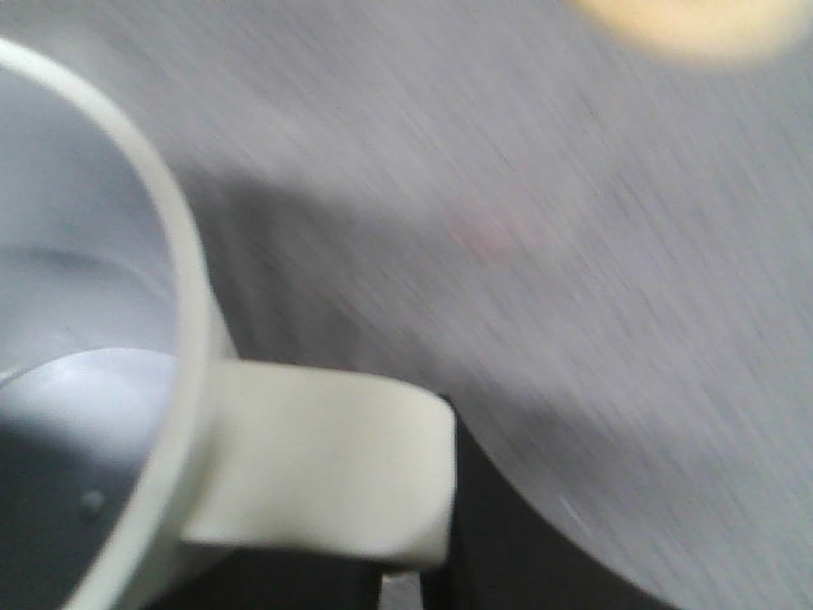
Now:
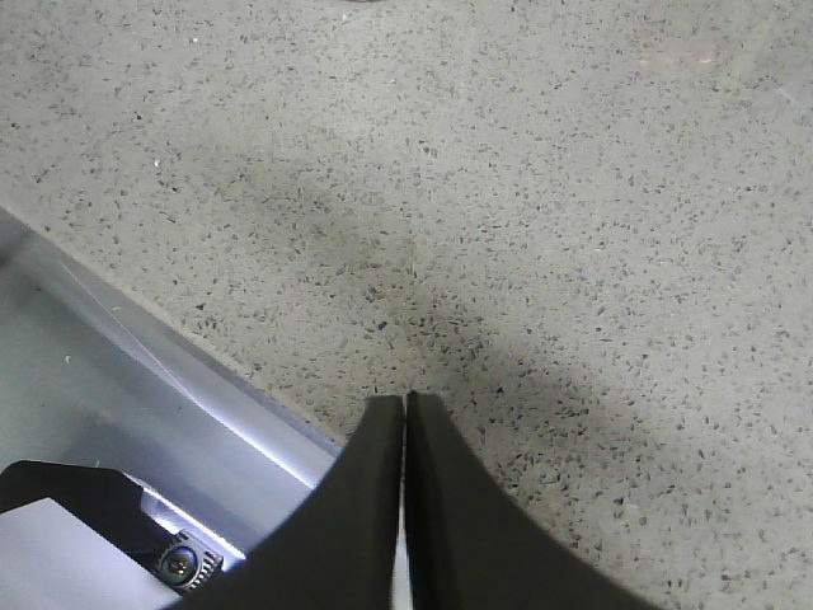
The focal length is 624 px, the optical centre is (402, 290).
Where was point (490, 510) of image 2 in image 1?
on the gripper
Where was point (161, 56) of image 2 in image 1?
out of view
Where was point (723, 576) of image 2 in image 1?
out of view
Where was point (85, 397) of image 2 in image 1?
out of view
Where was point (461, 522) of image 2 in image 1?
on the gripper
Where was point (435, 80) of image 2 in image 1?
out of view
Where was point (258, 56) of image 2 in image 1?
out of view
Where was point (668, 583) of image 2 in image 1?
out of view
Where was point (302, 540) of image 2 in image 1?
on the gripper
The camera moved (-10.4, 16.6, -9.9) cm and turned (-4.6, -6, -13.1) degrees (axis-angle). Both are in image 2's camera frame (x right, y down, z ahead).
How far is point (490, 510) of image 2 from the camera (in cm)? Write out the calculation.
Match in image 1: it moves with the camera, so can't triangulate
Depth by eye: about 7.6 cm
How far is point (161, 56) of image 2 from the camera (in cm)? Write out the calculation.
Match in image 1: out of view, so can't triangulate
Depth by eye: about 27.0 cm
